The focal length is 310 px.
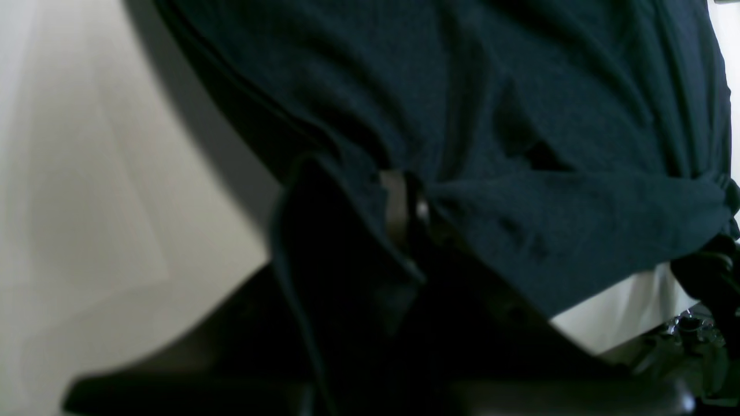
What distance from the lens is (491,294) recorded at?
7.1cm

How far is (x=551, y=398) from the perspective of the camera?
3.9cm

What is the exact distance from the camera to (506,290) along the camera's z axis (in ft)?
0.240

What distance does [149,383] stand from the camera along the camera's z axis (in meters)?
0.040

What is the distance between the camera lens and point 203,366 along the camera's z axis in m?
0.052

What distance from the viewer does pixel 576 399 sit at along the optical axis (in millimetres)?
40

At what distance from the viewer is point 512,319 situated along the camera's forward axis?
0.064 m

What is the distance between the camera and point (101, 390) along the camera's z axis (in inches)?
1.56

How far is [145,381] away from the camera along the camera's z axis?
0.040 m
